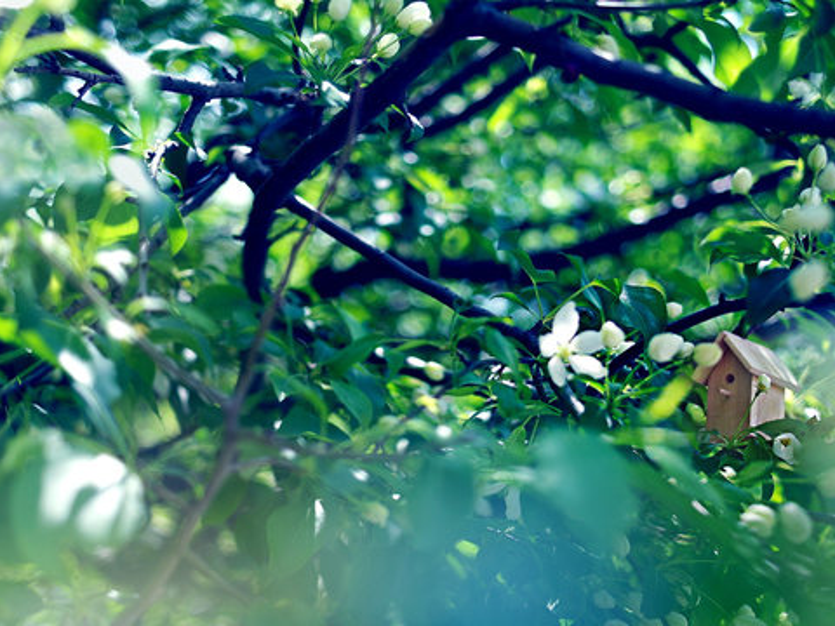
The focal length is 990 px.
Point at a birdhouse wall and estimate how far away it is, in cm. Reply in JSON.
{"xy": [729, 395], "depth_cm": 57.7}
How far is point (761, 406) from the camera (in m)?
0.573
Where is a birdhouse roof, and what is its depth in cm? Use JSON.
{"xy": [752, 360], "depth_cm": 56.2}
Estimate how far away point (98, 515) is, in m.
0.330
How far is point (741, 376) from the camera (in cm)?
56.3
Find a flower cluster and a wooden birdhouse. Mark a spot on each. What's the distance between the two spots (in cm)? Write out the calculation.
Flower cluster: pixel (578, 345), depth ~ 52.9 cm
Wooden birdhouse: pixel (741, 385), depth ~ 56.3 cm
Gap across the image ~ 10.0 cm
Depth gap = 56.3 - 52.9 = 3.4 cm
Distance = sqrt(gap across the image**2 + depth gap**2) = sqrt(10.0**2 + 3.4**2) = 10.6 cm
